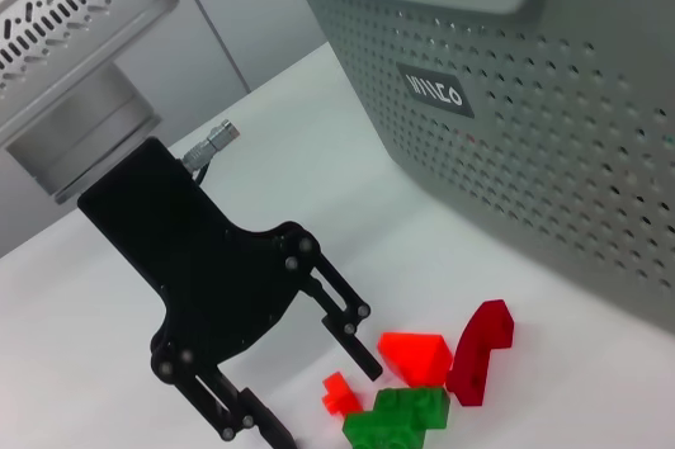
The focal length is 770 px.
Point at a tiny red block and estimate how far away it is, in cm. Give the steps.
Location: (339, 396)
Edge pixels: (325, 380), (349, 413)
Size in pixels = √((349 − 325)² + (413 − 380)²) = 41 px
Physical size ≈ 1.8 cm
Distance = focal length × physical size / size in pixels = 770 × 1.8 / 41 = 33.8 cm
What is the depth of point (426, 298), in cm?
40.1
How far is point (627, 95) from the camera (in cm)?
24.0
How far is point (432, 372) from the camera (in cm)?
34.5
